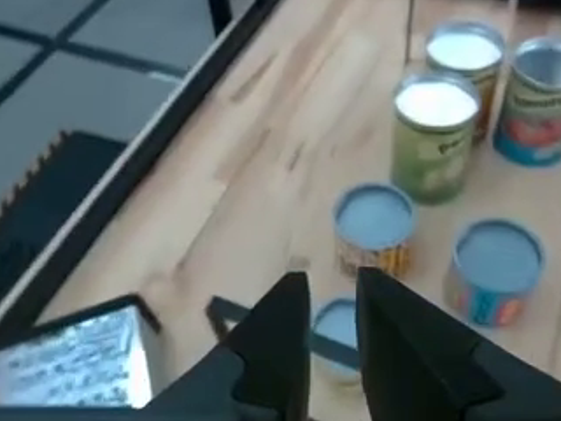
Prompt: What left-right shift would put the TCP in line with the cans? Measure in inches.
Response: Right by 4.5 inches

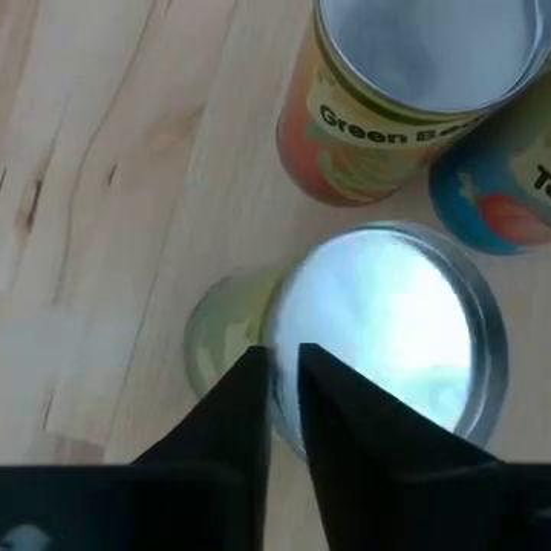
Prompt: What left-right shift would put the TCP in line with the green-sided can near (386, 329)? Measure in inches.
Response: Right by 1.0 inches

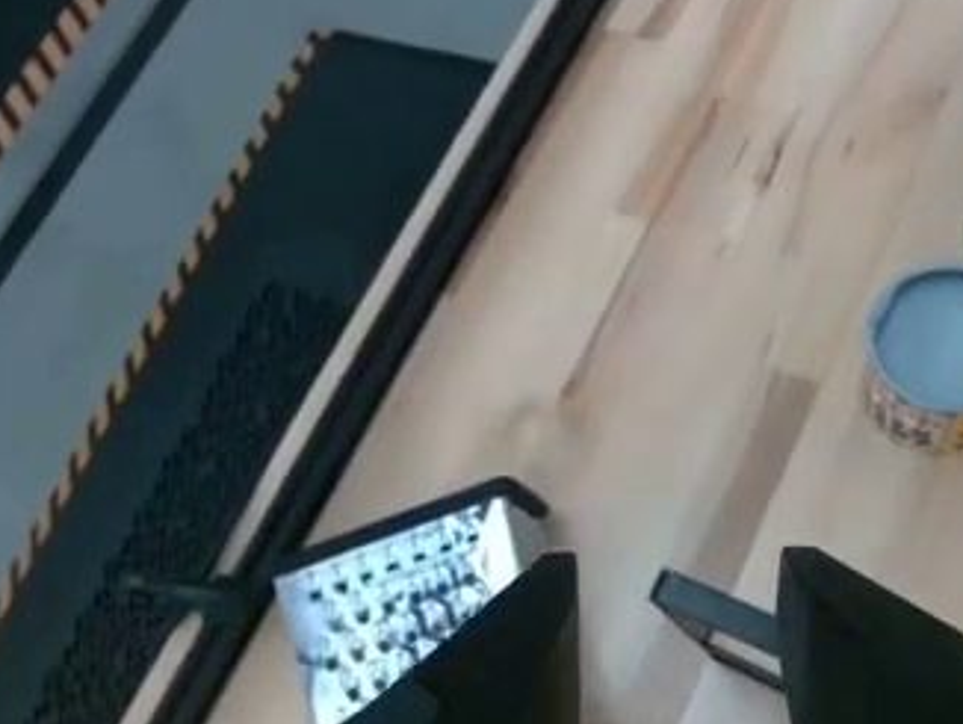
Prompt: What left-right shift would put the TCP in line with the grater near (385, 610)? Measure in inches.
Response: Left by 4.0 inches

